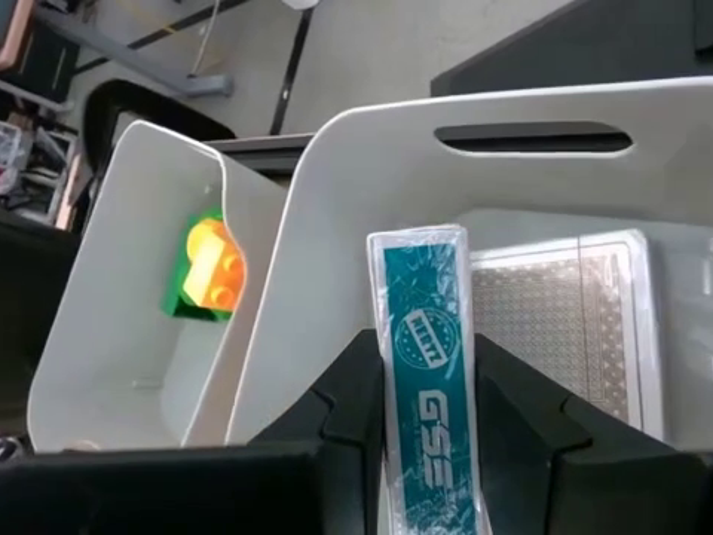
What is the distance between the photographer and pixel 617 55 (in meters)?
0.52

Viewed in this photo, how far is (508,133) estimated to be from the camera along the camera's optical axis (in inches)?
5.44

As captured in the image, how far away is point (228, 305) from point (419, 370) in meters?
0.15

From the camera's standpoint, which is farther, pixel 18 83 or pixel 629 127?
pixel 18 83

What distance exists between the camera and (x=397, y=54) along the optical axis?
1.47m

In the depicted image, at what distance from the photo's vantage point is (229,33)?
226.8 centimetres

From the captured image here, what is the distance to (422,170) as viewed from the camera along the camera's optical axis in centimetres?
16.7

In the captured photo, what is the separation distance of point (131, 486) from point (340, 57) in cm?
178.6

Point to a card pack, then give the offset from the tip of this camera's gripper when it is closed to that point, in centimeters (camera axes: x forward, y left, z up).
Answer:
(421,357), offset (-2.0, 0.4, 0.3)

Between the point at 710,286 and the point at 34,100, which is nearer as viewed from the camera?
the point at 710,286

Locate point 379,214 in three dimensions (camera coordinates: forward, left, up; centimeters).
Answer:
(18.0, -0.9, 2.0)

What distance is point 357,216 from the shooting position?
177mm

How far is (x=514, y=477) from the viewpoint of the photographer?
7.0cm

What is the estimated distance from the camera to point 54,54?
3765 millimetres

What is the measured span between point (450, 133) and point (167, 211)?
0.22 m

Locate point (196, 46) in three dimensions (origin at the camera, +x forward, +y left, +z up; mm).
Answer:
(2458, 805, 1114)

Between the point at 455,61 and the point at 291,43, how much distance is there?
32.82 inches

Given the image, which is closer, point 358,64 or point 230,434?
point 230,434
